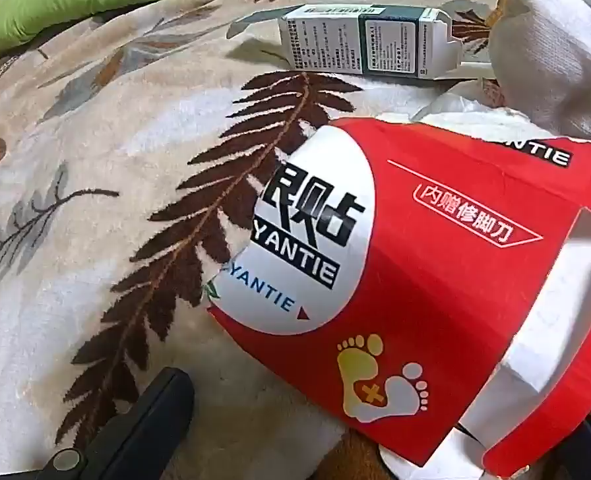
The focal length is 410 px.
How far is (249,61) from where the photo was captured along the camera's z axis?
21.9 centimetres

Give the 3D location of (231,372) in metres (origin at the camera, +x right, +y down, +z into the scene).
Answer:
(-0.019, 0.037, 0.110)

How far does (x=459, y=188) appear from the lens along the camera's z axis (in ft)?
0.23

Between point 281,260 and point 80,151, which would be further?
point 80,151

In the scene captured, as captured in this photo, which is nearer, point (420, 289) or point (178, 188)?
point (420, 289)

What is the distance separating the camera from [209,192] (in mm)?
159

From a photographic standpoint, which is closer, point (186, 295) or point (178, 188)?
point (186, 295)

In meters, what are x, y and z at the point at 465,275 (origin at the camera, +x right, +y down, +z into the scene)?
(0.029, 0.006, 0.066)

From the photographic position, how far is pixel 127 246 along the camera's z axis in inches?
5.72

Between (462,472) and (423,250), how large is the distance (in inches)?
2.25

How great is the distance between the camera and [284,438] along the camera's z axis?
9.6 centimetres

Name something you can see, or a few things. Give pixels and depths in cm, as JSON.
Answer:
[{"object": "knitted white sock", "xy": [588, 59], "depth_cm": 7.1}, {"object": "torn red cardboard box", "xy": [423, 290], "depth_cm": 6.9}, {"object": "plush leaf-print blanket", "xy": [41, 211], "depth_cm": 17.1}]

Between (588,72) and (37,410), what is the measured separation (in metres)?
0.19

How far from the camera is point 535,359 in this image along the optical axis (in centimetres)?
6.1

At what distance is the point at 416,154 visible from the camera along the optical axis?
75mm

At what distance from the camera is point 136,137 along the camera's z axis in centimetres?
18.4

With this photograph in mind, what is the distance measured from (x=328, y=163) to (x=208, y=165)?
10.1cm

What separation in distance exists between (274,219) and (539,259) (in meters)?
0.05
